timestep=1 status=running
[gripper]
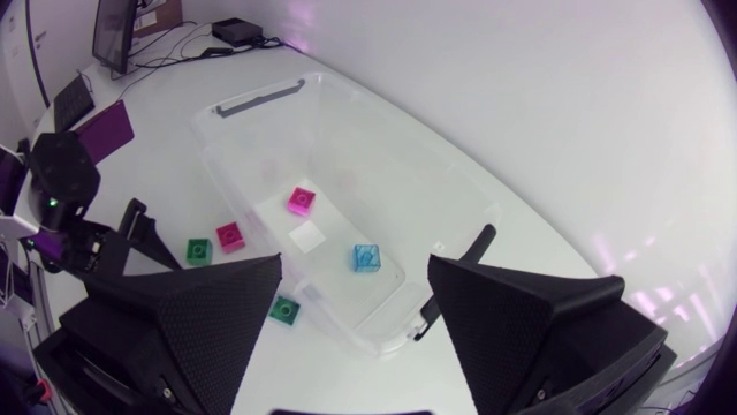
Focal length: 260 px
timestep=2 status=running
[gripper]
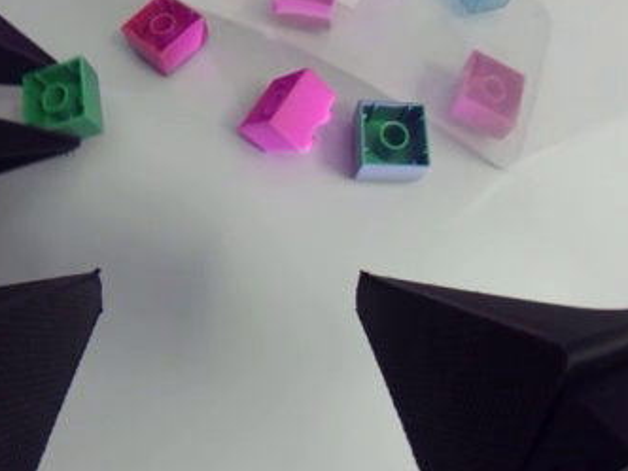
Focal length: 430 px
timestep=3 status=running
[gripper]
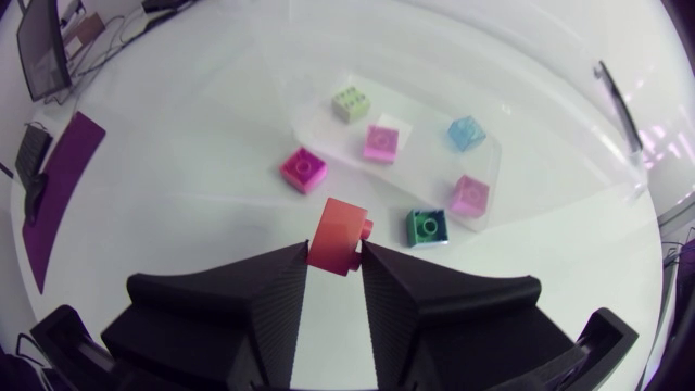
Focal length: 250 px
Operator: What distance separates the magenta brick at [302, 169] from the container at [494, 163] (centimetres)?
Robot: Around 22.4 centimeters.
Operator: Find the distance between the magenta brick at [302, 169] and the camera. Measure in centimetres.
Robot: It's roughly 23.0 centimeters from the lens.
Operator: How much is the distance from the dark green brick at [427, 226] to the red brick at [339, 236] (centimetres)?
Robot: roughly 12.4 centimeters
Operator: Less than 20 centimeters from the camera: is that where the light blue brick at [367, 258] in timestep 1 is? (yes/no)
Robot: No.
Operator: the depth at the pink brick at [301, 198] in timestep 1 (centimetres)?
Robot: Depth: 37.9 centimeters.
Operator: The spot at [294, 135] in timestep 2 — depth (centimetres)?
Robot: I'd estimate 17.1 centimeters.
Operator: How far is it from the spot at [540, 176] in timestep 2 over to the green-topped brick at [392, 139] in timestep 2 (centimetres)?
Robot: Straight line: 9.2 centimeters.
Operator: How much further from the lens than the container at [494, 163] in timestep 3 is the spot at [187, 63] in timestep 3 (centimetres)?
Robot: Close to 8.5 centimeters.
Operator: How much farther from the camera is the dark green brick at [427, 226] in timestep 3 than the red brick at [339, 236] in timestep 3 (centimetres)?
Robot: Around 9.5 centimeters, I think.
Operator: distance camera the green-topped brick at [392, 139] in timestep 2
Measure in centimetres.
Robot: That's 19.1 centimeters.
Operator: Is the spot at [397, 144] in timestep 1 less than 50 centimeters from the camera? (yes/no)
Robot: Yes.
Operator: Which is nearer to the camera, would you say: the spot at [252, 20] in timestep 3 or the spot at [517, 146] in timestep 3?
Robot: The spot at [517, 146] in timestep 3 is closer to the camera.
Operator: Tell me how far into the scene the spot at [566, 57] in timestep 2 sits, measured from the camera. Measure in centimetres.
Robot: It's roughly 22.9 centimeters from the lens.
